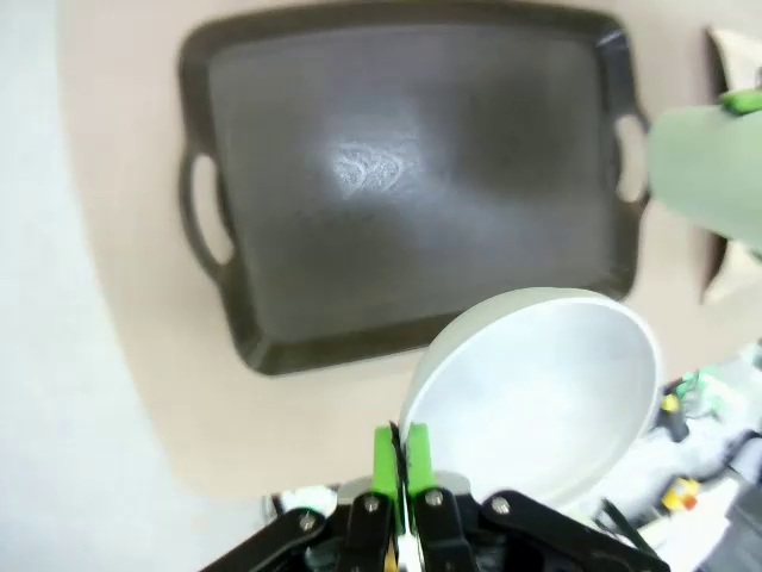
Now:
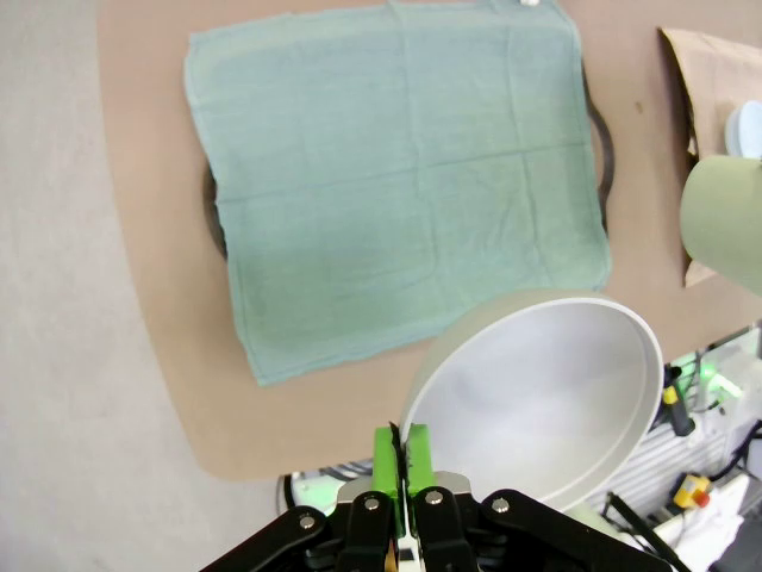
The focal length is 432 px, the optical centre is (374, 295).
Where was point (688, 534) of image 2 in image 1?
[674, 535]
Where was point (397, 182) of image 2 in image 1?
[420, 188]
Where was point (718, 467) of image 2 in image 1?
[708, 471]
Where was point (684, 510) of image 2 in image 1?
[671, 512]
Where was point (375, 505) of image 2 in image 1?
on the gripper
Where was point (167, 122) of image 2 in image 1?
[145, 106]
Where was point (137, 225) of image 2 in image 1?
[110, 231]
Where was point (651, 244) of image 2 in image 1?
[676, 259]
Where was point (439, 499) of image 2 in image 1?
on the gripper
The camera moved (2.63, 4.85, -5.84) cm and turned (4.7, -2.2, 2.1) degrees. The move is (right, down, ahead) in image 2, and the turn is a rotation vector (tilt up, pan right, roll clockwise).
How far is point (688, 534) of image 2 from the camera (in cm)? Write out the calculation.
Match in image 1: (674, 535)
Lens distortion: too large to triangulate
Depth ≈ 84.7 cm
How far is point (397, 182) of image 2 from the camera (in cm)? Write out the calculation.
Match in image 1: (420, 188)
Lens distortion: small
Corrected for the turn = (420, 188) rotated by (-4.7, 2.2, -2.1) degrees = (433, 223)
Disparity in y = 223 - 182 = 41 px
Pixels from centre = 223 - 295 = -72 px
Depth = (focal length × move down - pixels from centre × move ahead) / disparity = (432 × 4.85 - (-72) × (-5.84)) / 41 = (2095.2 - 420.48) / 41 = 1674.72 / 41 = 40.8 cm
